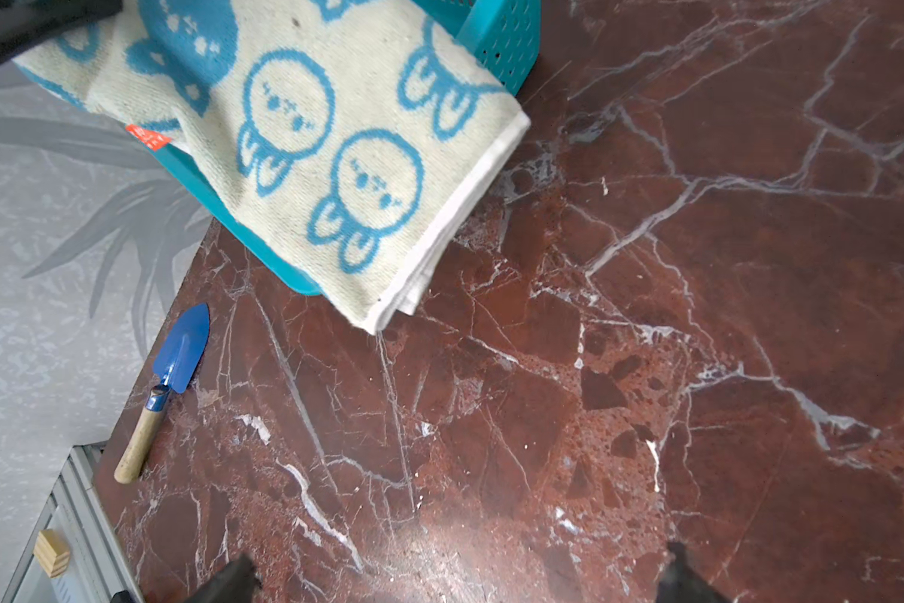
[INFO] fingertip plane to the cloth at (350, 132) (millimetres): 174
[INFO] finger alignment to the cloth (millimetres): left by 48 / up by 86
